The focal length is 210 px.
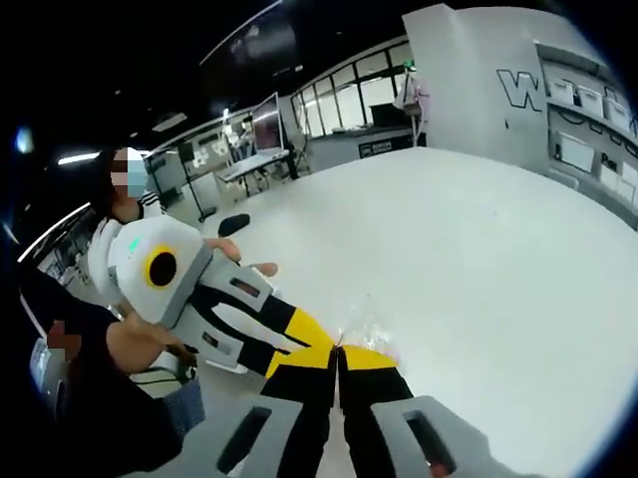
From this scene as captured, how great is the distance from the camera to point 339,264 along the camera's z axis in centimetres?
32.8

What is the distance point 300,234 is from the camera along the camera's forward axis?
0.434 m

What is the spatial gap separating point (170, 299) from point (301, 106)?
6.063 meters

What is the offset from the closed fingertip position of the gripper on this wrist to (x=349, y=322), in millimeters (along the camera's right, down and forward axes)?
(11, 32, 106)

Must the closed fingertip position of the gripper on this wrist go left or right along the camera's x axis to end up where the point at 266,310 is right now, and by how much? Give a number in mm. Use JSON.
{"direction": "left", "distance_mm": 62}

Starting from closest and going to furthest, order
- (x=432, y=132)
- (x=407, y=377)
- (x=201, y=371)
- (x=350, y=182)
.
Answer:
(x=407, y=377), (x=201, y=371), (x=350, y=182), (x=432, y=132)

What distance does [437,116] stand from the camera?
1977 mm

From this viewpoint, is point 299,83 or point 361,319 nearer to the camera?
point 361,319

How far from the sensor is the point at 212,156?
466.6cm

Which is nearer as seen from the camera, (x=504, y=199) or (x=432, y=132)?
(x=504, y=199)

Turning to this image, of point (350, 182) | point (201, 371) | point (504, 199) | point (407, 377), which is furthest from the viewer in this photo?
point (350, 182)

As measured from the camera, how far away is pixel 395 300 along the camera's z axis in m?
0.246

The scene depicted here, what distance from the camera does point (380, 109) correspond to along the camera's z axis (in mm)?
3008

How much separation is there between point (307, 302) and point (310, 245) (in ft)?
0.462

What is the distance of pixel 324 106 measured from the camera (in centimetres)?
441.0

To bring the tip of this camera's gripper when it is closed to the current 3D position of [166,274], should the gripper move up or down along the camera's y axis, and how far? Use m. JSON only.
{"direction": "up", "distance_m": 0.035}

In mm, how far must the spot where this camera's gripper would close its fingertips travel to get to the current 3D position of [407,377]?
97

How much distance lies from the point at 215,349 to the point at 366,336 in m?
0.153

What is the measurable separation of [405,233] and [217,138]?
238.86 inches

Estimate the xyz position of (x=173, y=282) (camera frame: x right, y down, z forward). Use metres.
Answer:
(-0.119, 0.026, 0.126)

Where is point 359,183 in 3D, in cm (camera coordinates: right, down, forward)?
(9.2, -20.3, 64.4)

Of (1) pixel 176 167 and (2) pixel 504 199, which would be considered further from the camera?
(1) pixel 176 167

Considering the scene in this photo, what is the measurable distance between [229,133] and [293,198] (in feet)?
18.362

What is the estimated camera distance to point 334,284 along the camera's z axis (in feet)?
0.959

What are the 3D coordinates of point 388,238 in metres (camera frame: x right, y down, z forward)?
(0.101, -0.016, 0.360)

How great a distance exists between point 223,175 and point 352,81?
429.6 centimetres

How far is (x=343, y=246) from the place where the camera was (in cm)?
36.7
